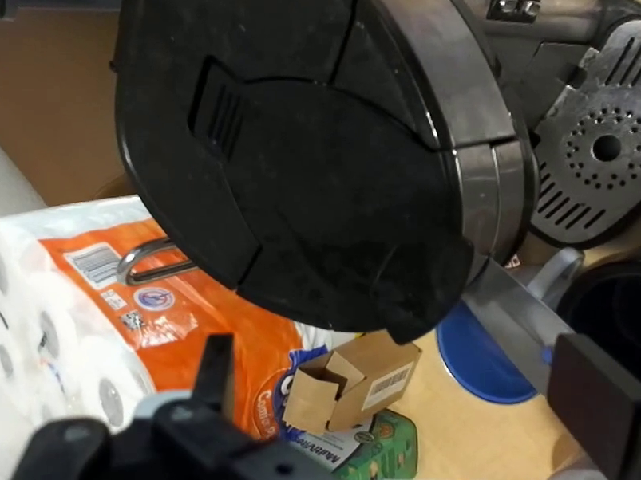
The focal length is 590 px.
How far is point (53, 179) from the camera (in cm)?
105.9
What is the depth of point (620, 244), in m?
0.411
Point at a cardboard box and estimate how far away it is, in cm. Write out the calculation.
Position in the image: (350, 383)
Opposite edges: (283, 416), (420, 352)
Apparent size = sqrt((420 - 283)**2 + (416 - 352)**2) = 151 px
Real size ~ 15.1 cm
Depth = focal length * real size / apparent size = 590 * 15.1 / 151 = 59.0 cm
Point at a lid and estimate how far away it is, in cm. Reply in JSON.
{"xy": [328, 154], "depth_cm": 20.9}
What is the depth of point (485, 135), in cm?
19.3
